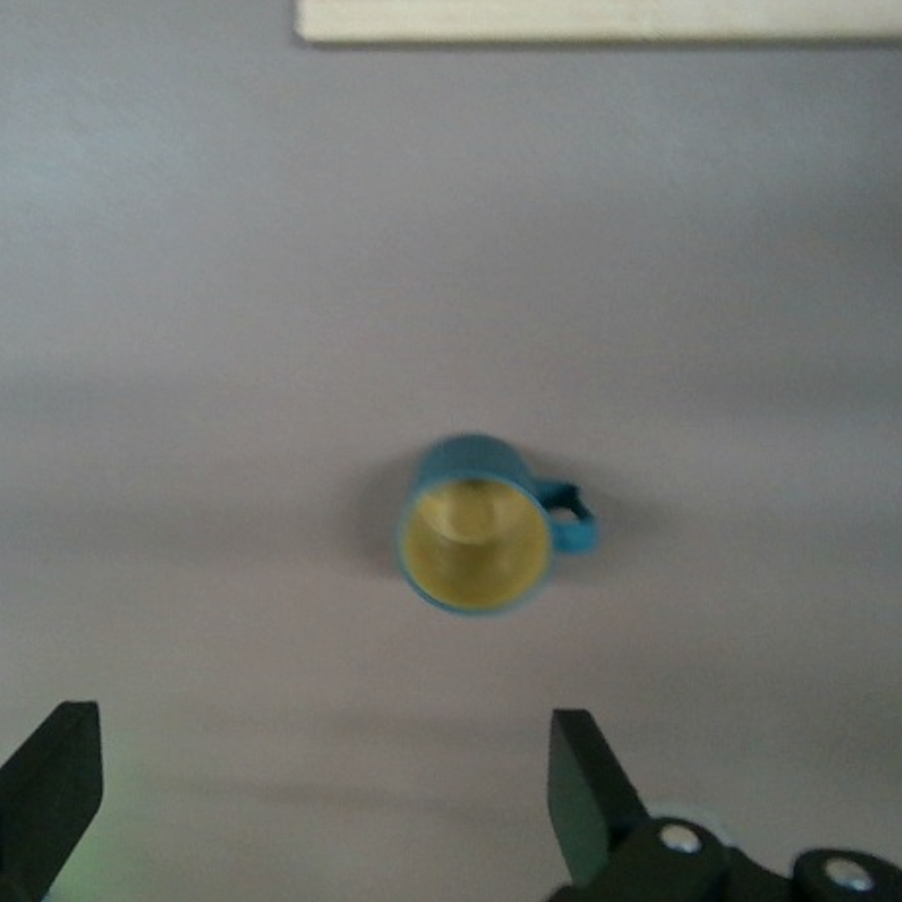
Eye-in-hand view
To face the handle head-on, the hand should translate 4.6 inches to the right and 0.0 inches up.
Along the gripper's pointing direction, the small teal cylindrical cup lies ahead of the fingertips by 12.8 inches.
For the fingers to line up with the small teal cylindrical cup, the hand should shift 3.1 inches to the right.
